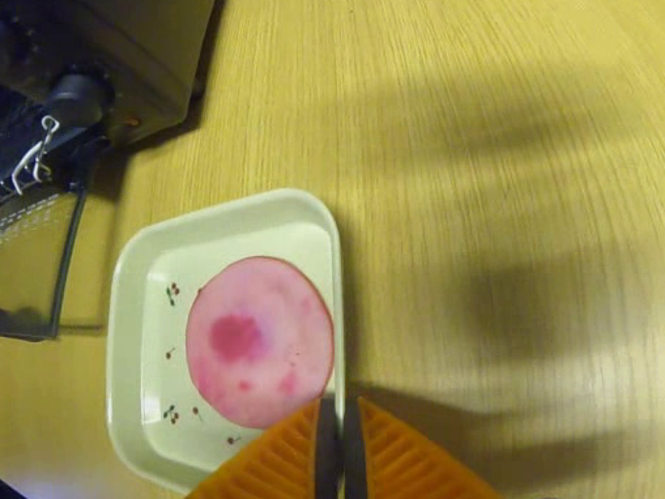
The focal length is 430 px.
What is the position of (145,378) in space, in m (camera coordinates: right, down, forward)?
(-0.107, 0.085, 0.220)

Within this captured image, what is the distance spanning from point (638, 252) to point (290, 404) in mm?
164

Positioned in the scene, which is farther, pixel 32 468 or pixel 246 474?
pixel 32 468

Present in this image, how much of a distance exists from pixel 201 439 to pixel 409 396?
0.109 m

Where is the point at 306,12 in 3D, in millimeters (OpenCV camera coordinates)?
(-19, -195, 263)

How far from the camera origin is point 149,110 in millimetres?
229

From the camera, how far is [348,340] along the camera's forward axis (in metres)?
0.189

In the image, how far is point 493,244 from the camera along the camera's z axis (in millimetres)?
175

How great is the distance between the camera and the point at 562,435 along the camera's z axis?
5.38 inches

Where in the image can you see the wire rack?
(9,188)

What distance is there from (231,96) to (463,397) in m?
0.248

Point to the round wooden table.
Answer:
(599, 141)

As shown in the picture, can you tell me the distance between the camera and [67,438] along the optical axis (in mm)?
261

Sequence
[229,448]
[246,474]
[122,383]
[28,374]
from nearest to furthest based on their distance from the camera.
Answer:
[246,474] → [229,448] → [122,383] → [28,374]

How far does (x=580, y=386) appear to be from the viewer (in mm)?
140

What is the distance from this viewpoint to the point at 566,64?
0.587 ft

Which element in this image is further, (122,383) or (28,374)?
(28,374)

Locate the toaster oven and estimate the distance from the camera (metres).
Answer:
(63, 56), 0.169 metres

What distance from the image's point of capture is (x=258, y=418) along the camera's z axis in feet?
0.583

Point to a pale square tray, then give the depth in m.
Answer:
(141, 324), 0.229 m

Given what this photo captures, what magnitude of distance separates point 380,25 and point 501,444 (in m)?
0.268

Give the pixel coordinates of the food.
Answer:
(258,341)
